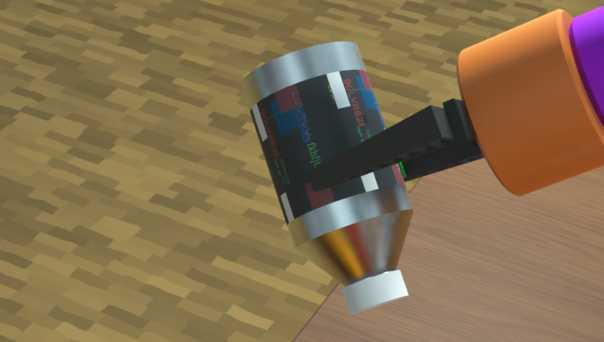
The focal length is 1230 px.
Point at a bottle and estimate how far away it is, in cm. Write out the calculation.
Location: (313, 130)
Edge pixels: (294, 51), (379, 304)
Size in the image = √((379 - 294)² + (304 - 51)²) = 267 px
True size ≈ 12.8 cm
Distance = focal length · true size / size in the image = 1230 · 12.8 / 267 = 59.0 cm
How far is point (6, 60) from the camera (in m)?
2.18
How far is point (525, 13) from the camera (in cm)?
233.0
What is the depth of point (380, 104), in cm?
207.8
